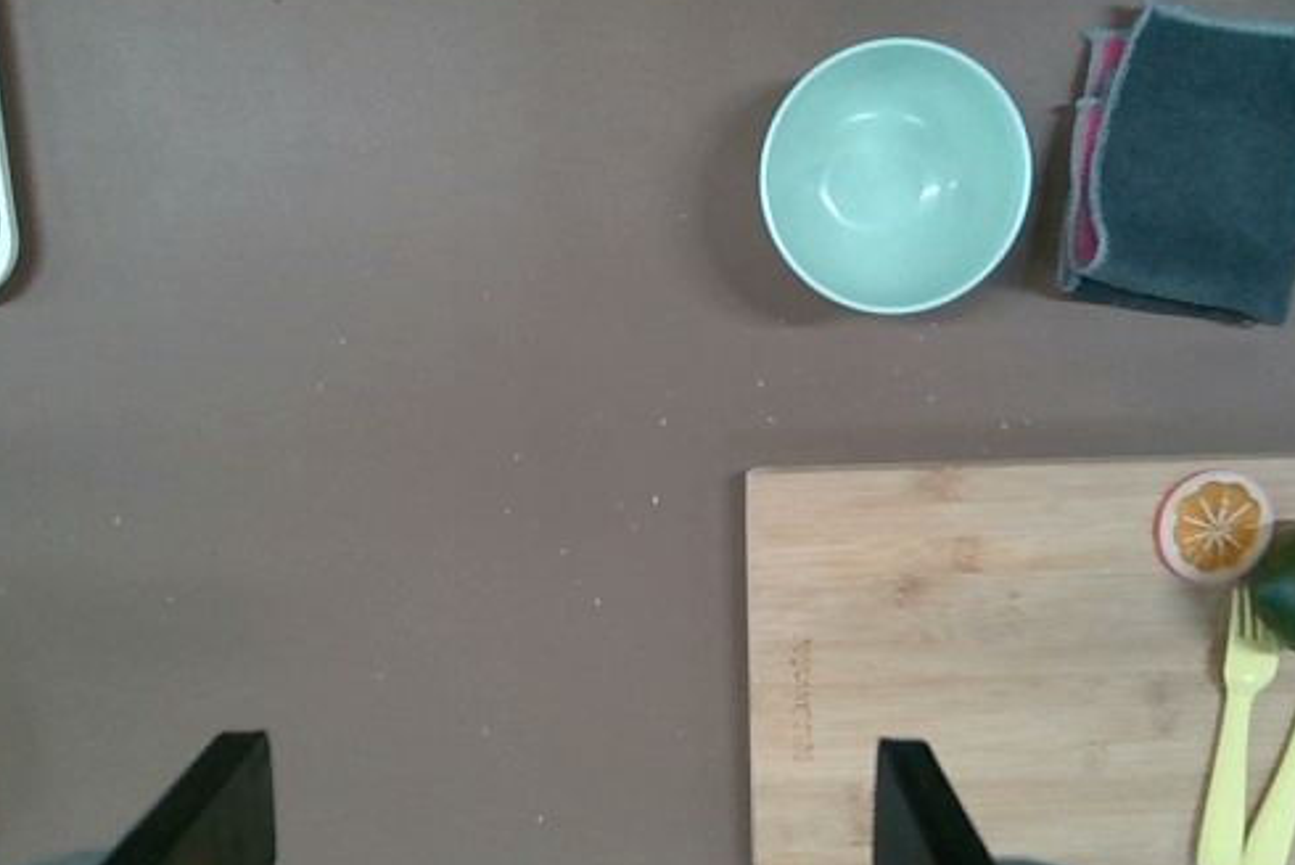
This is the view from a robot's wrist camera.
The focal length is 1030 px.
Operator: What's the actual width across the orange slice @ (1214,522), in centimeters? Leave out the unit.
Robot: 5.9
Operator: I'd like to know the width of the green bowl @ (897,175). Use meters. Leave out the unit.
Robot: 0.120
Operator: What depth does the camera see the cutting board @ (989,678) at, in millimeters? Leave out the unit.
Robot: 526
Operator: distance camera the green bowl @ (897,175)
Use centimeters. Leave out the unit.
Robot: 49.0
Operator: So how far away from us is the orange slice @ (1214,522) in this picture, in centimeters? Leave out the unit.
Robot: 50.6
